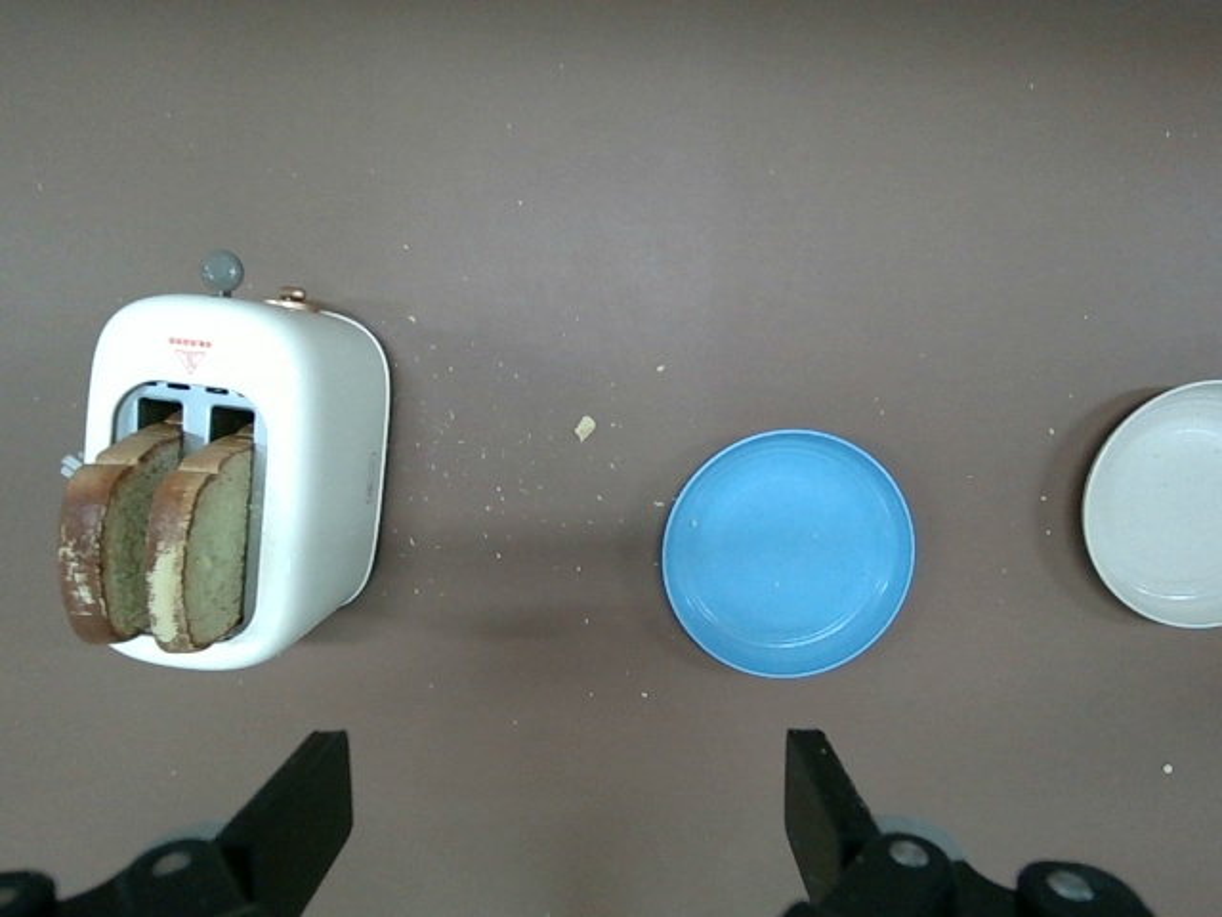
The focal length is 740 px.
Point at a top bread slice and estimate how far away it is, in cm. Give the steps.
Position in the image: (107, 501)
Edge pixels: (88, 640), (131, 434)
Apparent span = sqrt((131 - 88)**2 + (640 - 434)**2) = 210 px
True span ~ 10.8 cm
Depth = focal length * true span / apparent span = 740 * 10.8 / 210 = 38.1 cm
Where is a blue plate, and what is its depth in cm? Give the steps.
Position in the image: (791, 543)
Edge pixels: (663, 554), (913, 554)
Apparent span = 913 - 663 = 250 px
True span ~ 19.6 cm
Depth = focal length * true span / apparent span = 740 * 19.6 / 250 = 58.0 cm
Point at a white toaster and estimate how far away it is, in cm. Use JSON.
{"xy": [291, 367], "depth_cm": 42.1}
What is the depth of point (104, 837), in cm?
62.0
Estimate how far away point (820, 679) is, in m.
0.61
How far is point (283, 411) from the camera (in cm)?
42.2
